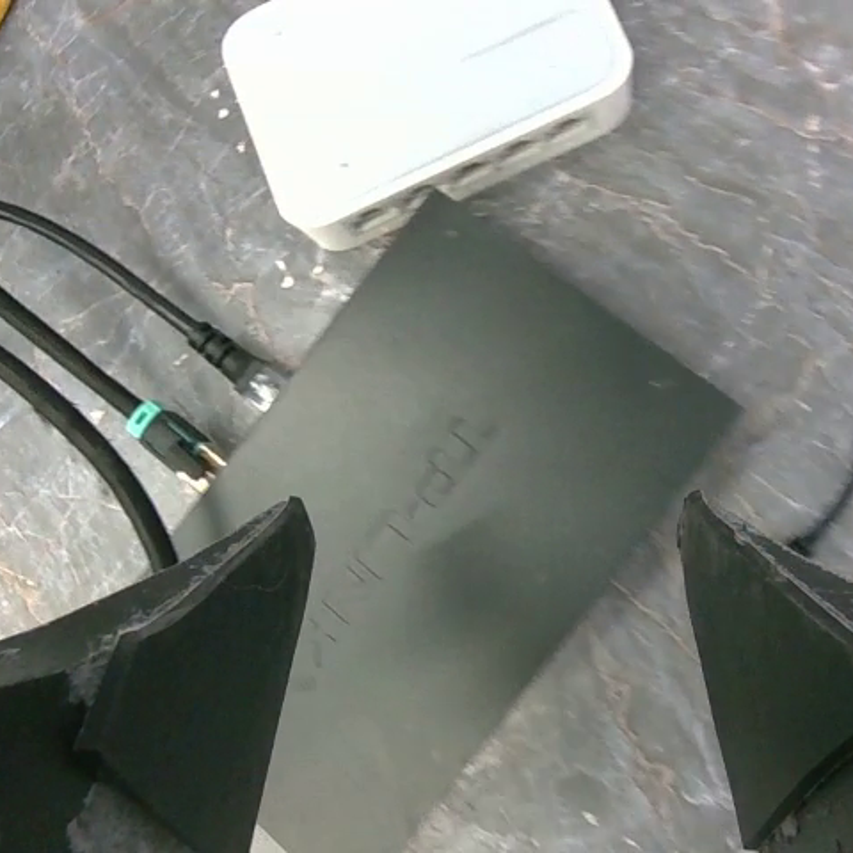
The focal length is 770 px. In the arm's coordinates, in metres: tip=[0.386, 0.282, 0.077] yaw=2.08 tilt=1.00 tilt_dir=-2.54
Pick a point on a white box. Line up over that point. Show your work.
White box: at (409, 96)
Where the gripper would land: (519, 515)
Error right in the picture ≈ -0.031 m
Error up in the picture ≈ 0.113 m
Picture right, in the arm's axes = (cos(yaw), sin(yaw)) = (cos(2.08), sin(2.08)) = (-0.487, 0.873)
Picture up, in the arm's axes = (-sin(yaw), cos(yaw)) = (-0.873, -0.487)
Move = error right × picture right + error up × picture up = -0.031 × (-0.487, 0.873) + 0.113 × (-0.873, -0.487) = (-0.084, -0.082) m
New position = tip + move = (0.386, 0.282) + (-0.084, -0.082) = (0.302, 0.200) m
Length of the move = √((-0.084)² + (-0.082)²) = 0.117 m
Already lined up (within 0.02 m)? 0.117 ≥ 0.02, so no
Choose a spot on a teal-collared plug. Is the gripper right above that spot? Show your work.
Teal-collared plug: at (159, 427)
Where the gripper would land: (519, 515)
Error right in the picture ≈ -0.104 m
Error up in the picture ≈ 0.024 m
Picture right, in the arm's axes = (cos(yaw), sin(yaw)) = (cos(2.08), sin(2.08)) = (-0.487, 0.873)
Picture up, in the arm's axes = (-sin(yaw), cos(yaw)) = (-0.873, -0.487)
Move = error right × picture right + error up × picture up = -0.104 × (-0.487, 0.873) + 0.024 × (-0.873, -0.487) = (0.030, -0.102) m
New position = tip + move = (0.386, 0.282) + (0.030, -0.102) = (0.416, 0.180) m
Length of the move = √(0.030² + (-0.102)²) = 0.106 m
Lined up (within 0.02 m)? 0.106 ≥ 0.02, so no
